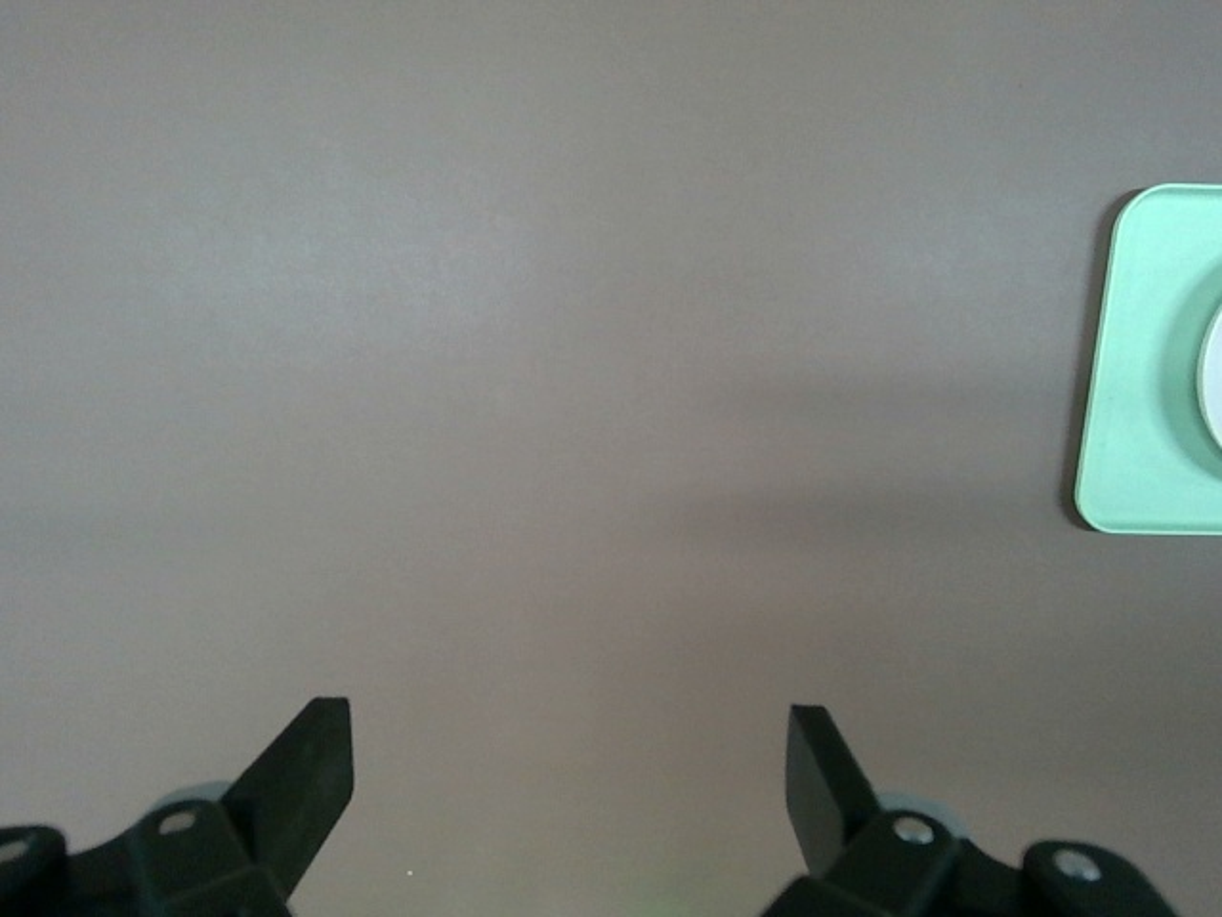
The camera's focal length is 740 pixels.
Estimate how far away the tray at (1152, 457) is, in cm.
57.1
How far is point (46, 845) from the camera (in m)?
0.101
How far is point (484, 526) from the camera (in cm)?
59.3
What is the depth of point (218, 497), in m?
0.589
